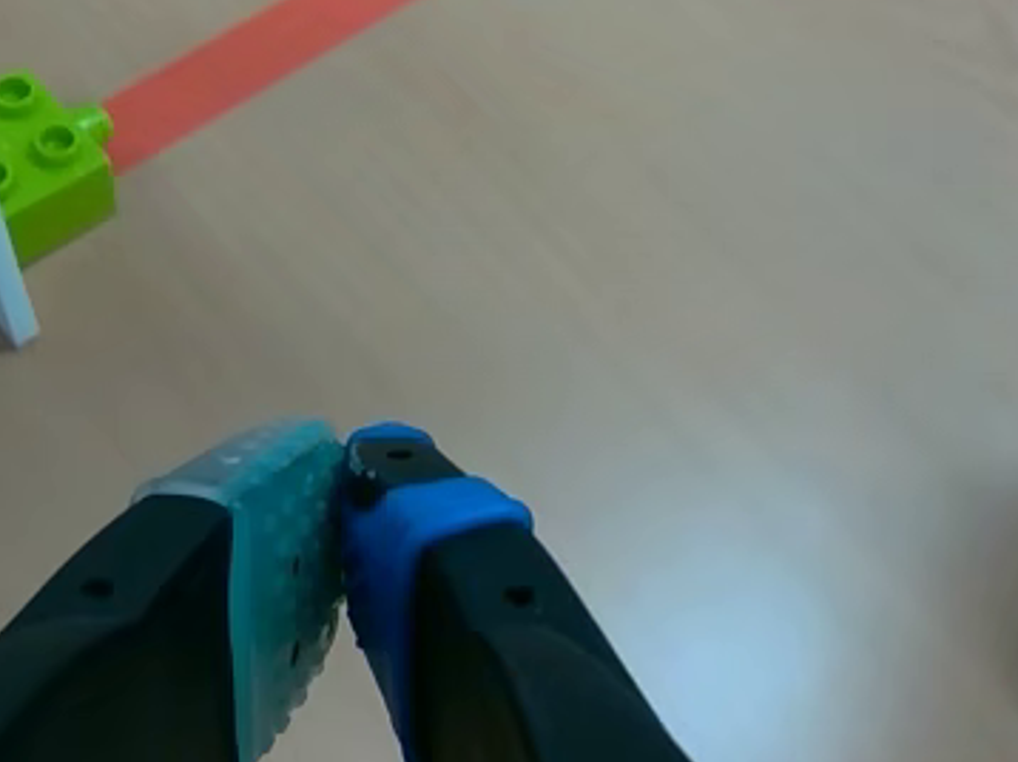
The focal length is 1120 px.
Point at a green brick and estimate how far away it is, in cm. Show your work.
Location: (44, 149)
Edge pixels: (24, 71), (78, 233)
Size in the image = √((78 - 24)² + (233 - 71)²) = 171 px
Real size ≈ 3.6 cm
Distance from the camera = focal length × real size / size in the image = 1120 × 3.6 / 171 = 23.6 cm
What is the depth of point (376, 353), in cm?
25.1
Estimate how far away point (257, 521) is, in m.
0.111
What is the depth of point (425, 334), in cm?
25.5
